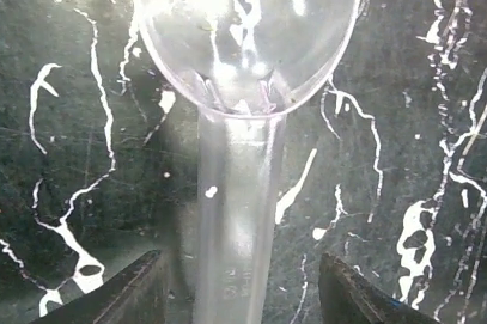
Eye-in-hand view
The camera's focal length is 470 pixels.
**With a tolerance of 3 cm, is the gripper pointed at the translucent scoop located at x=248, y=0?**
Nope

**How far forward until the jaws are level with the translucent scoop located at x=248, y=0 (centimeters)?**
7.3 cm

